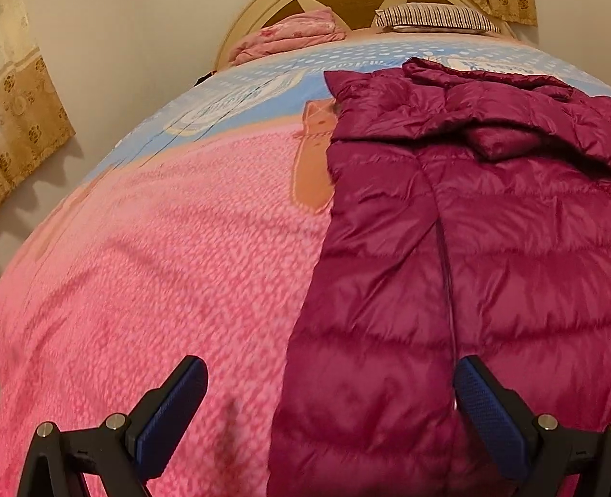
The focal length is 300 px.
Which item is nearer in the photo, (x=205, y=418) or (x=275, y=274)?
(x=205, y=418)

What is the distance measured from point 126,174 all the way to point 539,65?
990 millimetres

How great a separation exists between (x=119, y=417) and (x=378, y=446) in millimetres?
89

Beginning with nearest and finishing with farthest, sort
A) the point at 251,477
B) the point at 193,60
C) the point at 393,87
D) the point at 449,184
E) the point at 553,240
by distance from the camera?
the point at 251,477, the point at 553,240, the point at 449,184, the point at 393,87, the point at 193,60

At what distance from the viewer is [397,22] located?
1.107 meters

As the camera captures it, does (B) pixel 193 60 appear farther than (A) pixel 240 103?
Yes

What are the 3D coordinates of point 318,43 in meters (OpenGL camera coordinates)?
(0.037, 0.946, -1.131)

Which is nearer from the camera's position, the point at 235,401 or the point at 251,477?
the point at 251,477

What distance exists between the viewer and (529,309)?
0.101m

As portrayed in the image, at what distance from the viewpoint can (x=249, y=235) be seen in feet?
0.676

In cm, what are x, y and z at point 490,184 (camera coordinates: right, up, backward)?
(11.5, 4.2, -15.8)

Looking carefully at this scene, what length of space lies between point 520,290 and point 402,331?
60 millimetres

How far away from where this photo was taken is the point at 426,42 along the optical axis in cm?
78.1

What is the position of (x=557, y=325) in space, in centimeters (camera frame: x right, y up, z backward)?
(11.0, -3.2, -9.2)

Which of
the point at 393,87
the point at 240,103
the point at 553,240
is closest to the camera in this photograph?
the point at 553,240

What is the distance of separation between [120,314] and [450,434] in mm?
219

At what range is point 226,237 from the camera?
21.2cm

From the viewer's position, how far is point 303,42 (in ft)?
3.726

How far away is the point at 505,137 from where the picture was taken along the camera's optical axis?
16.7cm

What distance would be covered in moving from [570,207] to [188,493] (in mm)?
266

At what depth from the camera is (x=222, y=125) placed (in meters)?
0.439

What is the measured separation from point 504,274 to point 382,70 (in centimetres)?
36.3

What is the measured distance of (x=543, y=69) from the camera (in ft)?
1.527
